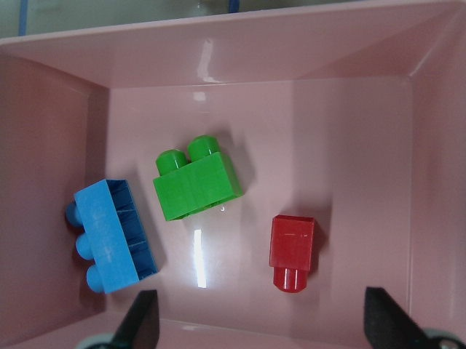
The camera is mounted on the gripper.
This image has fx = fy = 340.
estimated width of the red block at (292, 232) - 3 cm
